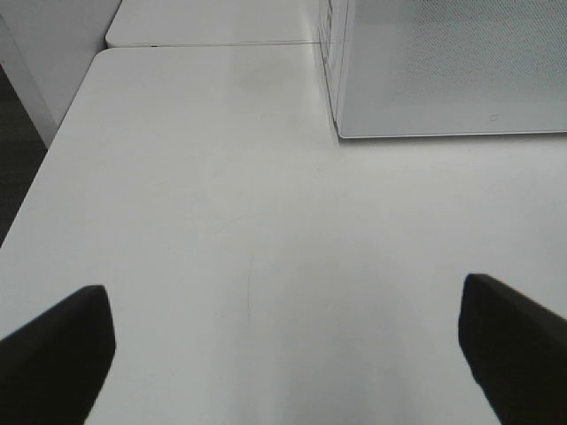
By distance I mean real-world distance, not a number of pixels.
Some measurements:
| line length the point at (482, 270) to the point at (425, 72) | 20.9 centimetres. |
| dist the point at (42, 15) to the point at (208, 377) | 45.6 centimetres. |
| depth reading for the point at (425, 72) | 46.2 centimetres. |
| the point at (379, 356) vs the point at (42, 15) closest | The point at (379, 356). |
| the point at (28, 31) depth value | 49.2 centimetres. |
